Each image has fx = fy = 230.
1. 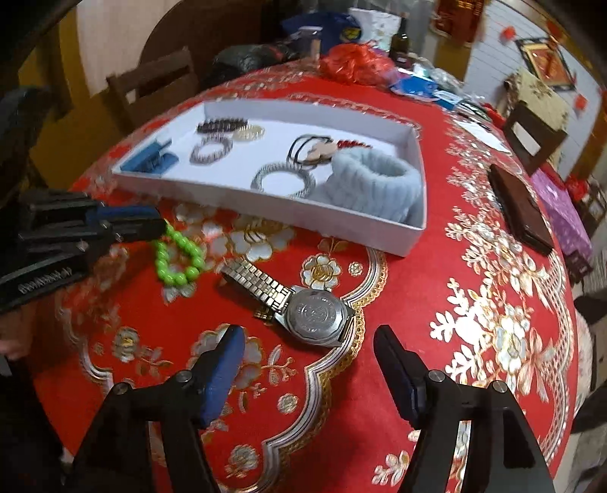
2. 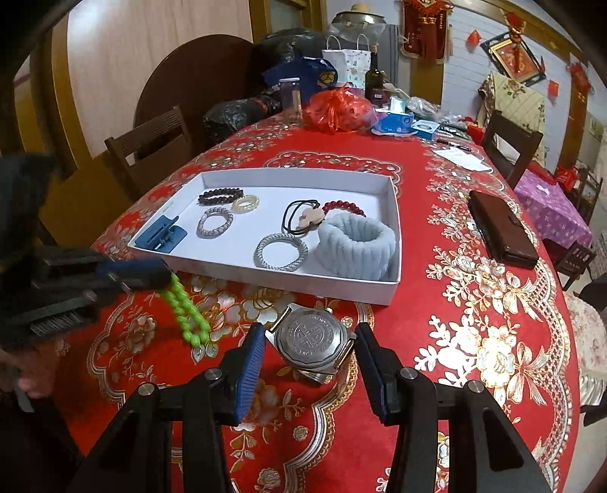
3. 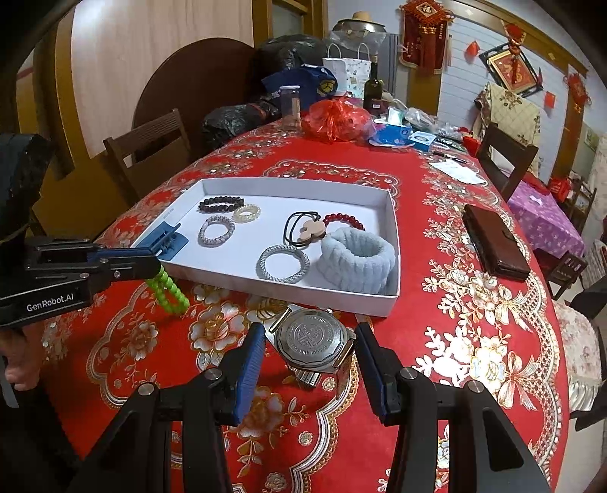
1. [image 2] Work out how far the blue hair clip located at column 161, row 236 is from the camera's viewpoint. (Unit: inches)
About 10.7 inches from the camera.
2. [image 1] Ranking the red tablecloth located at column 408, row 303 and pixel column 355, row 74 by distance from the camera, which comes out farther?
Pixel column 355, row 74 is more distant.
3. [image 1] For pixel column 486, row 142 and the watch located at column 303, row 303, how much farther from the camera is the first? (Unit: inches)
Just about 8.9 inches.
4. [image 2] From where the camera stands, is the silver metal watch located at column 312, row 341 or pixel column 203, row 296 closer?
The silver metal watch located at column 312, row 341, by the look of it.
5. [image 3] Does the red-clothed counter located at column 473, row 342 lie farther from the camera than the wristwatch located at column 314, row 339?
yes
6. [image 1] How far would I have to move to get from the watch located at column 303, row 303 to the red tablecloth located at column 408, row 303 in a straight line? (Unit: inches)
Just about 3.0 inches.
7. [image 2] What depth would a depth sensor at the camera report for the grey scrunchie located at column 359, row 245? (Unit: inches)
It's about 7.6 inches away.
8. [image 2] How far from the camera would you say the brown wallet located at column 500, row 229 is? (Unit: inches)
Somewhere near 9.7 inches.
